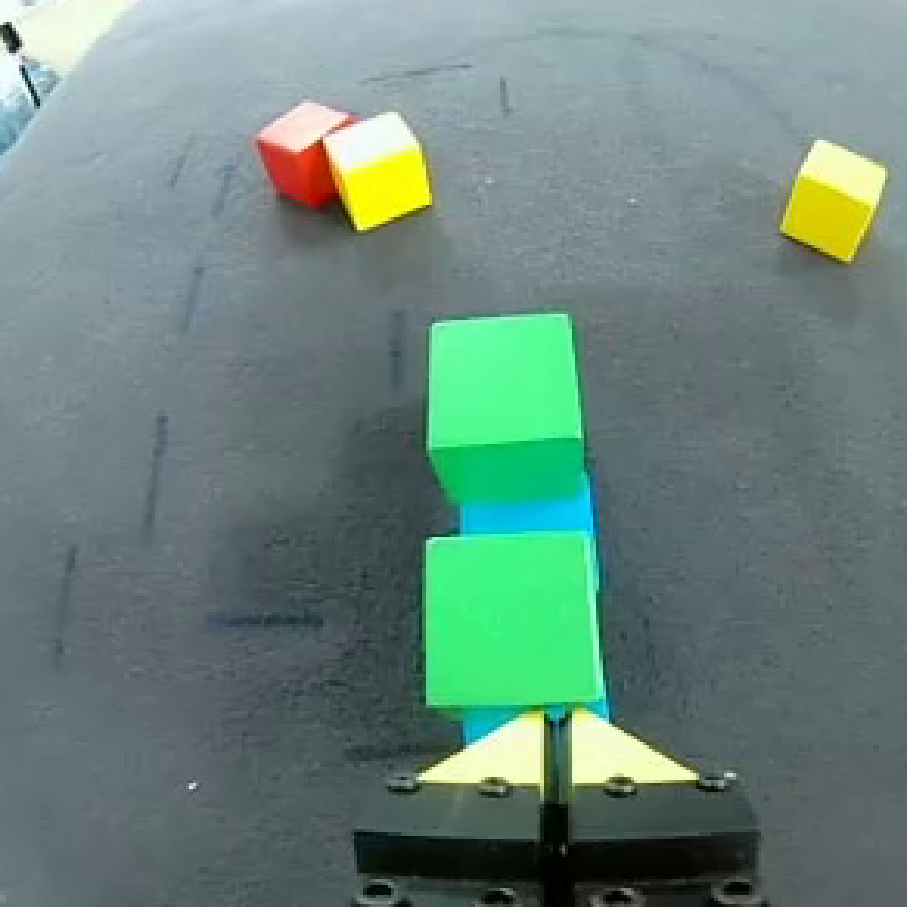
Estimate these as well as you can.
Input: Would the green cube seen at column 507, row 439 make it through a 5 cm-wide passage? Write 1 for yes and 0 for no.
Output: 1
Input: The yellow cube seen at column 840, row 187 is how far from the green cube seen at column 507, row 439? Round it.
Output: 17 cm
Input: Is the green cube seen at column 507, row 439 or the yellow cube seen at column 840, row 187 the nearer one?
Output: the green cube
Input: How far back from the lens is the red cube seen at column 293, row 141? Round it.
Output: 22 cm
